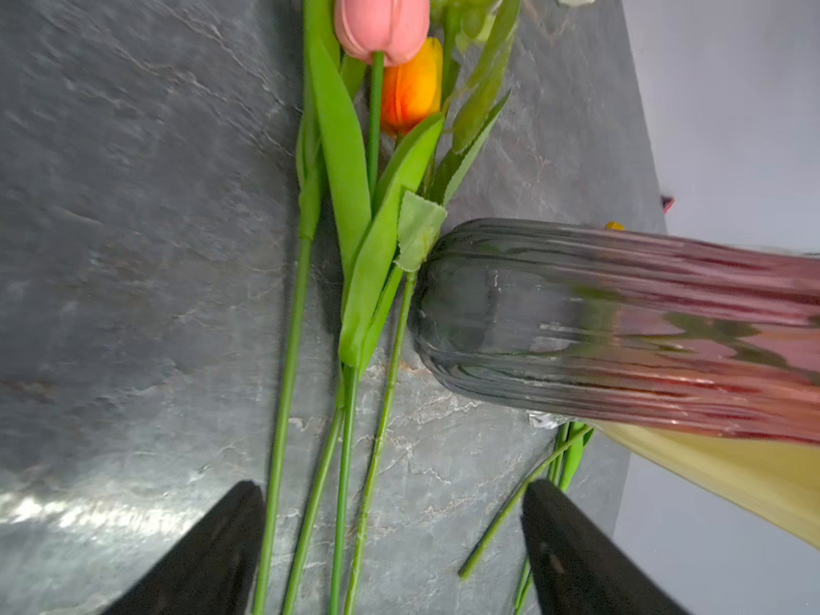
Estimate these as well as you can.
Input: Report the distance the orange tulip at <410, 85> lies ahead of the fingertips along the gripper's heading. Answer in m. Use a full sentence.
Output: The forward offset of the orange tulip at <410, 85> from the gripper's fingertips along the tool axis is 0.112 metres.
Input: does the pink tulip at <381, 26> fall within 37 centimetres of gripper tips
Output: Yes
